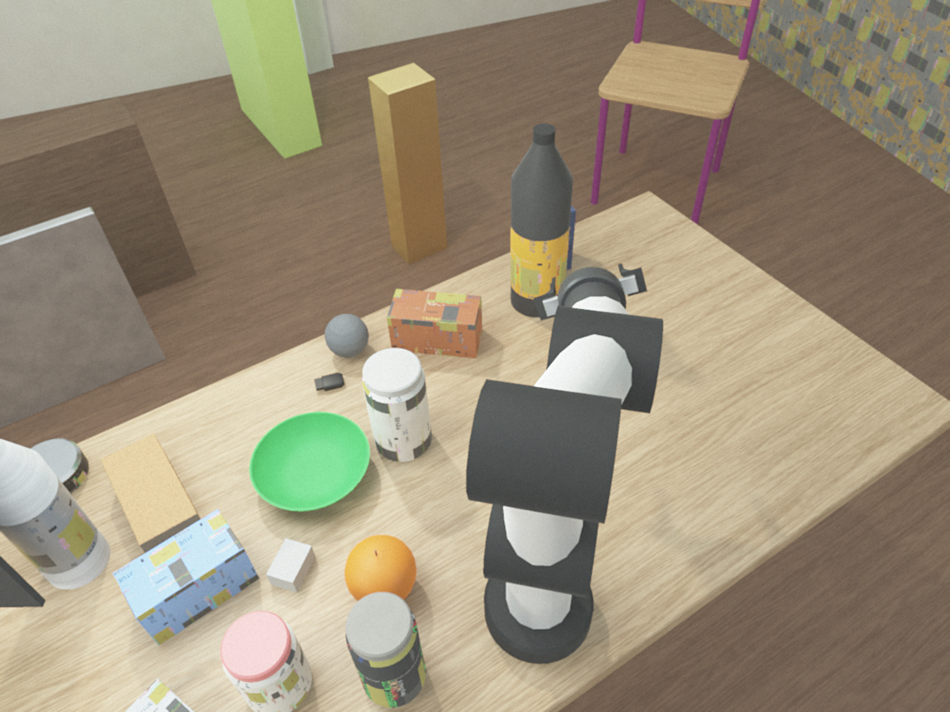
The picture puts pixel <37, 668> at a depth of 83.7 centimetres.
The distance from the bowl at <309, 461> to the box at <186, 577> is 23.4 centimetres.
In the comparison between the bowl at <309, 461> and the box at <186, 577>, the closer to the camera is the box.
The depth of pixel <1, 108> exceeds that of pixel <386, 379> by 247.6 centimetres.
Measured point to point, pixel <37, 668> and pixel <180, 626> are 15.9 centimetres apart.
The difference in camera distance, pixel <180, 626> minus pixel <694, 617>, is -87.3 centimetres.
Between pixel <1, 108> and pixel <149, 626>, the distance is 344.8 centimetres.
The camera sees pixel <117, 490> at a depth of 92.3 centimetres.
